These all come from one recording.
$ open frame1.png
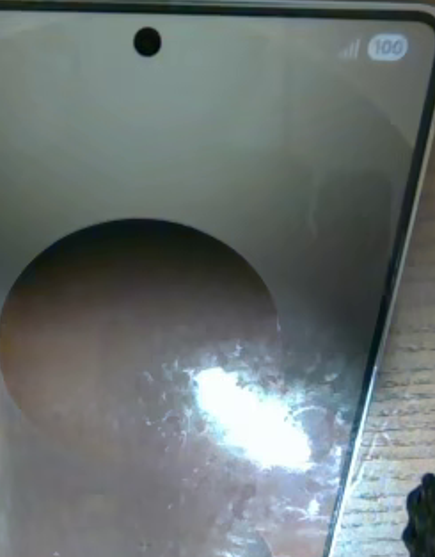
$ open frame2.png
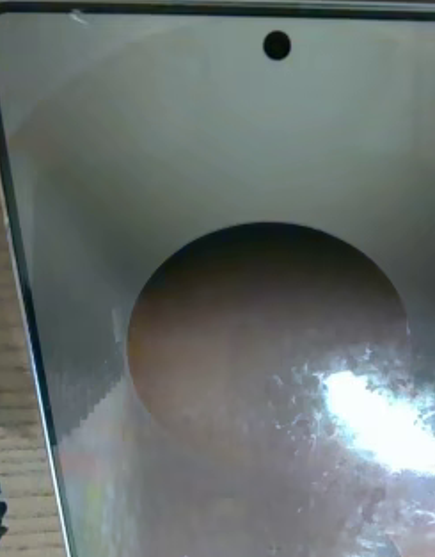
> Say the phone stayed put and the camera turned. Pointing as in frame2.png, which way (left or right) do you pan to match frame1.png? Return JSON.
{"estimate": "right"}
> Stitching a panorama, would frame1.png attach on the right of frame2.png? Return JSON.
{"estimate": "yes"}
